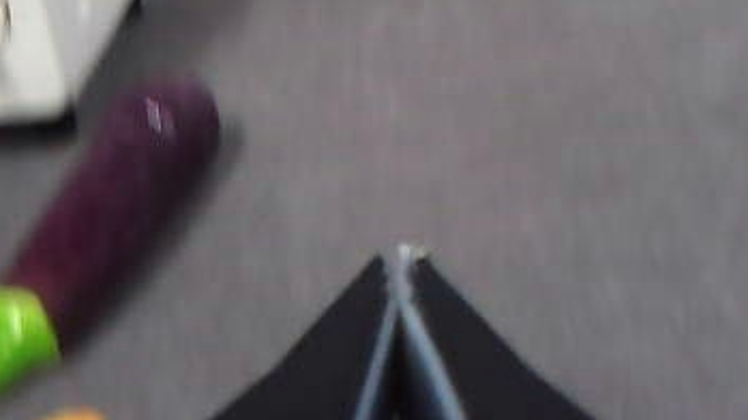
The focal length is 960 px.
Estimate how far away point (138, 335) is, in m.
0.329
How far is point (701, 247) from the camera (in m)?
0.356
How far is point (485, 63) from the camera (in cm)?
49.6
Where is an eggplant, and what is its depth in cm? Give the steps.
Position in the image: (101, 223)
Edge pixels: (43, 213), (133, 274)
Span in pixels = √((133 - 43)² + (274 - 213)²) = 109 px
Real span ≈ 3.8 cm
Depth = focal length × real span / span in pixels = 960 × 3.8 / 109 = 33.5 cm
